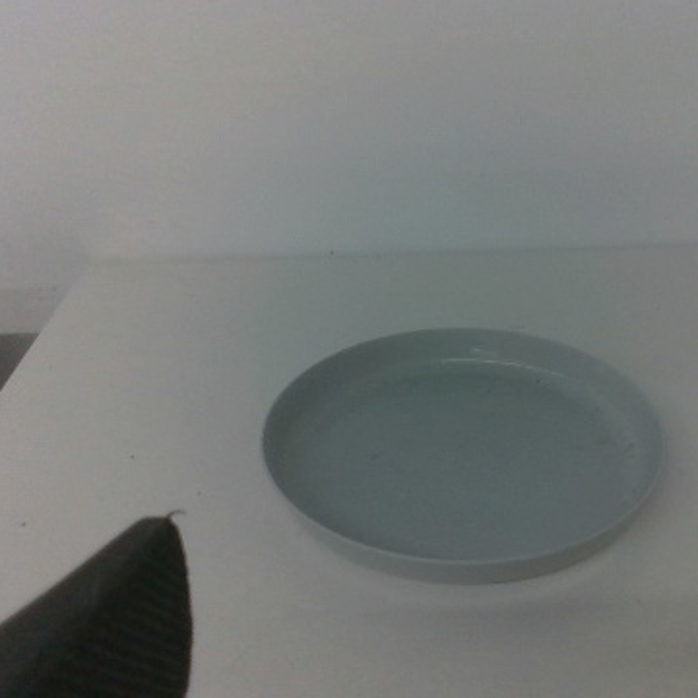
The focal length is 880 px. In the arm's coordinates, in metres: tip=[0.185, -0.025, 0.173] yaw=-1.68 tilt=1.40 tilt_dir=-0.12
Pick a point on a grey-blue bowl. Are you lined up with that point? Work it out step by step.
Grey-blue bowl: at (464, 450)
Spot straight below the gripper: below the picture
Offset right in the picture: about 0.018 m
Offset up in the picture: about 0.246 m
Picture right, in the arm's axes = (cos(yaw), sin(yaw)) = (cos(-1.68), sin(-1.68)) = (-0.109, -0.994)
Picture up, in the arm's axes = (-sin(yaw), cos(yaw)) = (0.994, -0.109)
Move = offset right * picture right + offset up * picture up = 0.018 * (-0.109, -0.994) + 0.246 * (0.994, -0.109) = (0.243, -0.045) m
New position = tip + move = (0.185, -0.025) + (0.243, -0.045) = (0.428, -0.070) m
Length of the move = sqrt(0.243^2 + (-0.045)^2) = 0.247 m
Lined up (within 0.02 m)? 0.247 >= 0.02, so no
